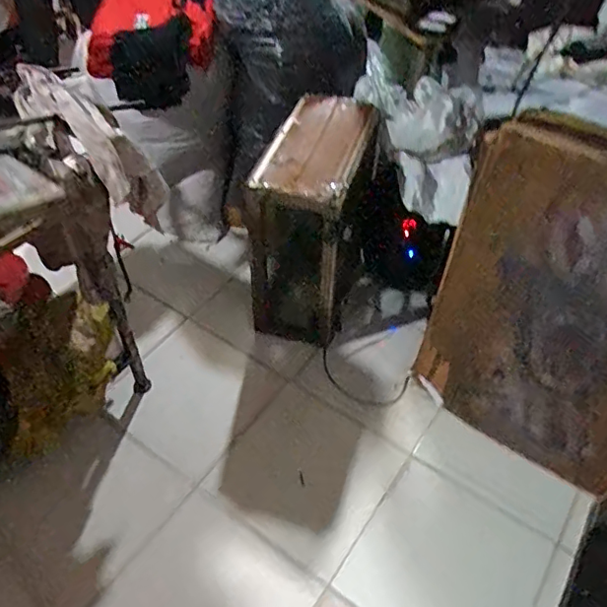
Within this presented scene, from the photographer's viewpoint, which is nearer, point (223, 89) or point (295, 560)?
point (295, 560)

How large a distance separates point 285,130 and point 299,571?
112.5cm

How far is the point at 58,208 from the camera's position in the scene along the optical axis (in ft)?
3.634

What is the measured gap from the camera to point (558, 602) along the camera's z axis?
50.12 inches

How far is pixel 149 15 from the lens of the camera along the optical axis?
5.665ft

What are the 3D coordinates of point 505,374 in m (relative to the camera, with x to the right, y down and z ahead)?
(0.530, 0.187, 1.473)

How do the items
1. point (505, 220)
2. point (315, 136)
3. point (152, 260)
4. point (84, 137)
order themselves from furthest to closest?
point (152, 260), point (315, 136), point (505, 220), point (84, 137)

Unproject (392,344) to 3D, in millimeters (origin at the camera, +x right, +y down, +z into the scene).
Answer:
(279, 128, 1759)

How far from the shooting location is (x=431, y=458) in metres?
1.519

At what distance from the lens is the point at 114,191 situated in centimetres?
110.4

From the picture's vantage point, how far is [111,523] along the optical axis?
4.548 feet

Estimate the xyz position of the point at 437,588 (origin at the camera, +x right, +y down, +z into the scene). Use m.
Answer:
(0.314, 0.672, 1.325)

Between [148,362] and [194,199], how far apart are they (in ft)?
2.180

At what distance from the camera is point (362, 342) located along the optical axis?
181.5 cm

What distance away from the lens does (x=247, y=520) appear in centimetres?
142.3

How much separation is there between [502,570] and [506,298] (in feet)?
2.158

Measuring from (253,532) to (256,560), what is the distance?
70 mm

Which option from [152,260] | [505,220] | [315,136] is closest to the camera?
[505,220]

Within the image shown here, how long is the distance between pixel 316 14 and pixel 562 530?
5.100 ft

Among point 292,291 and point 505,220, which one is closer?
point 505,220

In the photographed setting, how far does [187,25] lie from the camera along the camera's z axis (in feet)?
5.437

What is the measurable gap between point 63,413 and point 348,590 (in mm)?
792

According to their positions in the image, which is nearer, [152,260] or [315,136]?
[315,136]
